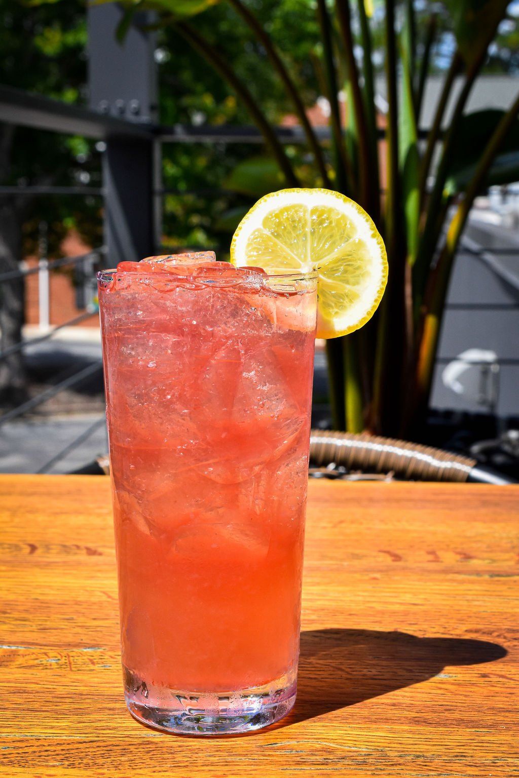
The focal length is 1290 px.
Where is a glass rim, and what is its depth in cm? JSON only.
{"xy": [172, 276], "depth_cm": 41.9}
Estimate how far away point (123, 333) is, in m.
0.433
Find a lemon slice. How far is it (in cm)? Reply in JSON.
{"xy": [318, 249], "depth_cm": 47.5}
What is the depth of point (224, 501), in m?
0.429
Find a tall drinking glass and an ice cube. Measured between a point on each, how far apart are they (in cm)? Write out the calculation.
Tall drinking glass: at (207, 488), depth ≈ 42.9 cm
Ice cube: at (181, 258), depth ≈ 44.9 cm
Difference in the image plane ≈ 7.9 cm
Depth difference = 44.9 - 42.9 = 2.0 cm
Distance = √(difference in the image plane² + depth difference²) = √(7.9² + 2.0²) = 8.1 cm
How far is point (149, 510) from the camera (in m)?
0.434
